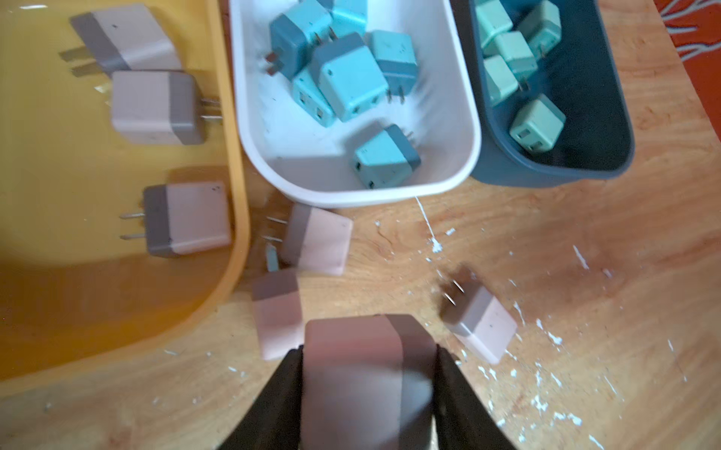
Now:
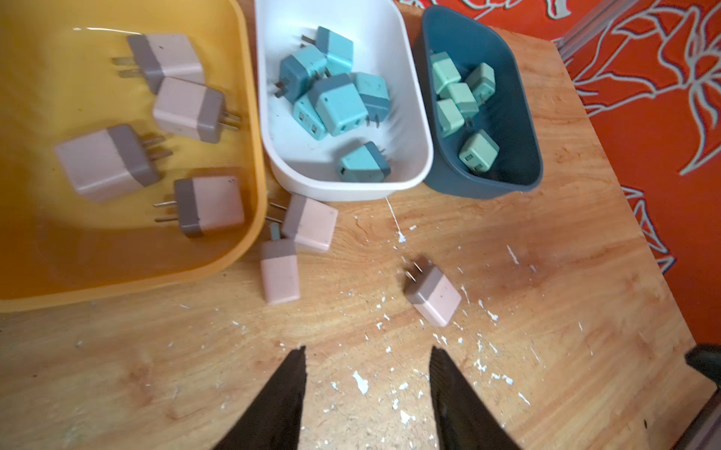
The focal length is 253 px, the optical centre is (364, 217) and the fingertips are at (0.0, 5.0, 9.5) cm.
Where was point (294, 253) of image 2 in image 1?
[296, 288]
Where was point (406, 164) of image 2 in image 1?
[442, 152]
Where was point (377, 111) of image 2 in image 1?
[402, 81]
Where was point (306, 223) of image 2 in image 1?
[311, 243]
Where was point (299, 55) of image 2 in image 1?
[293, 14]
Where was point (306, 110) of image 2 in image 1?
[307, 89]
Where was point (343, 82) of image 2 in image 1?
[353, 46]
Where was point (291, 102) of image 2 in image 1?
[289, 79]
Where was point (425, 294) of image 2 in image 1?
[470, 325]
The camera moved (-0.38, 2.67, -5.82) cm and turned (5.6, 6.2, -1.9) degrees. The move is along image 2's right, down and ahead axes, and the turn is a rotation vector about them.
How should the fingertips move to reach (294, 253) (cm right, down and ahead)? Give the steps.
Match in image 1: (296, 288)
Lens distortion: small
Corrected for the turn = (296, 288) rotated by (-5.6, -6.2, 1.9) degrees = (260, 316)
Parallax in y = 316 - 253 = 63 px
Pixels from centre = 316 - 217 = 99 px
Depth = (focal length * move down - pixels from centre * move ahead) / parallax = (253 * 2.67 - 99 * (-5.82)) / 63 = (675.51 - (-576.18)) / 63 = 1251.69 / 63 = 19.9 cm
Right of the camera: about -5.5 cm
Down from the camera: about 2.6 cm
From the fingertips = (right, down, depth) - fingertips = (-5.5, 2.6, 19.9) - (0.0, 5.0, 9.5) = (-5.5, -2.4, 10.4) cm
Would closing now pinch that exact spot? no
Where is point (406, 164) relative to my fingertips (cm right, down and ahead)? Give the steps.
Match in image 1: (442, 152)
Lens distortion: small
Corrected for the turn = (442, 152) rotated by (-5.6, -6.2, 1.9) degrees = (413, 181)
Parallax in y = 181 - 164 = 17 px
Pixels from centre = 181 - 217 = -36 px
Depth = (focal length * move down - pixels from centre * move ahead) / parallax = (253 * 2.67 - (-36) * (-5.82)) / 17 = (675.51 - 209.52) / 17 = 465.99 / 17 = 27.4 cm
Right of the camera: about 4.5 cm
Down from the camera: about -5.4 cm
From the fingertips = (right, down, depth) - fingertips = (4.5, -5.4, 27.4) - (0.0, 5.0, 9.5) = (4.5, -10.4, 17.9) cm
Would closing now pinch that exact spot? no
